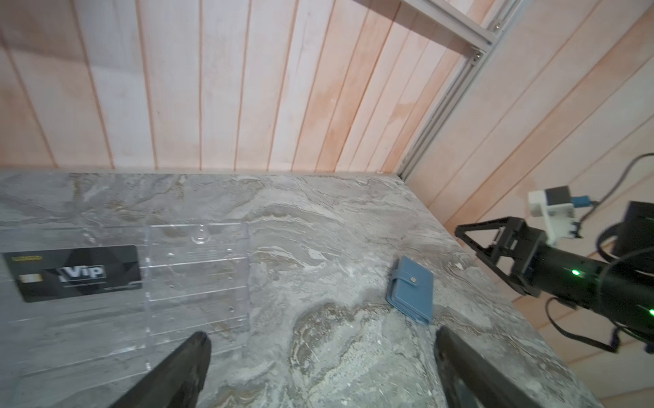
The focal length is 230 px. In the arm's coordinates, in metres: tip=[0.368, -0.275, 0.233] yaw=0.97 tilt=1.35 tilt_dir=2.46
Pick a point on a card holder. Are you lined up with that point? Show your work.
Card holder: pixel (412, 293)
Going straight down, the gripper lands: below the picture
Error right in the picture ≈ 0.239 m
Error up in the picture ≈ 0.176 m
Picture right, in the arm's axes = (cos(yaw), sin(yaw)) = (cos(0.97), sin(0.97)) = (0.565, 0.825)
Picture up, in the arm's axes = (-sin(yaw), cos(yaw)) = (-0.825, 0.565)
Move = error right × picture right + error up × picture up = 0.239 × (0.565, 0.825) + 0.176 × (-0.825, 0.565) = (-0.010, 0.297) m
Goal = tip + move = (0.368, -0.275) + (-0.010, 0.297) = (0.358, 0.022) m
Length of the move = √((-0.010)² + 0.297²) = 0.297 m
Lined up (within 0.02 m)? 0.297 ≥ 0.02, so no
